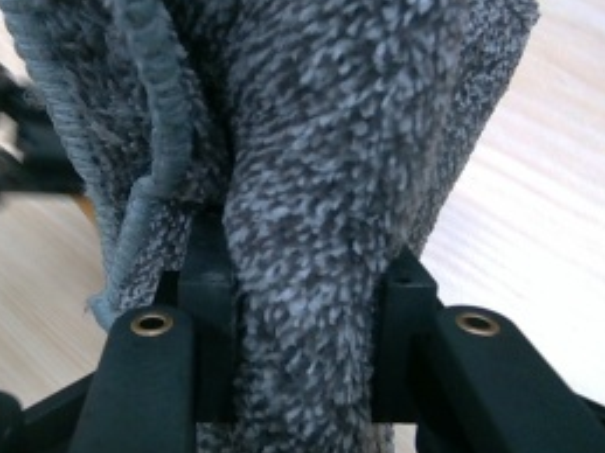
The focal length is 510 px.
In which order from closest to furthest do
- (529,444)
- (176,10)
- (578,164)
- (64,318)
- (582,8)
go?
(529,444) < (176,10) < (64,318) < (578,164) < (582,8)

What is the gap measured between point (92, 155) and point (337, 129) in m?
0.049

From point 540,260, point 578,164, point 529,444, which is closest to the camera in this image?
point 529,444

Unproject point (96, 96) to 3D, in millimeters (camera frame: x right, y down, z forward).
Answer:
(-36, -22, 83)

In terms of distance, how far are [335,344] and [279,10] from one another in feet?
0.157

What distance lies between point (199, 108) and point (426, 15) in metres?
0.036

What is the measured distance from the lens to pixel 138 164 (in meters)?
0.092

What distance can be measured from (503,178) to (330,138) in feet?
0.760

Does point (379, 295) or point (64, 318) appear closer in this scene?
point (379, 295)

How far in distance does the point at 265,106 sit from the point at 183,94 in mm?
14

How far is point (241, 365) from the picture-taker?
0.250 feet

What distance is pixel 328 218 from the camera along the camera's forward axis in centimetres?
7.5

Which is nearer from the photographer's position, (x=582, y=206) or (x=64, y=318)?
(x=64, y=318)

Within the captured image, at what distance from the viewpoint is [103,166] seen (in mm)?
93

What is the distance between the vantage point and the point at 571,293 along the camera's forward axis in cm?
25.4

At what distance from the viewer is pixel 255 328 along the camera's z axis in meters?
0.075

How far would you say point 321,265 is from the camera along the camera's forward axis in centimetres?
7.5

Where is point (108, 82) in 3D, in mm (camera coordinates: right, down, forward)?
(-33, -24, 81)

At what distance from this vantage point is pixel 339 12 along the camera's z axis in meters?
0.067

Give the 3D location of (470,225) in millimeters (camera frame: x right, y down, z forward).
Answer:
(83, -1, 267)

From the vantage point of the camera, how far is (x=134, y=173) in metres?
0.093

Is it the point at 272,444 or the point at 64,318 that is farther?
the point at 64,318

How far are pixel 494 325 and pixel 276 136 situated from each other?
1.62 inches
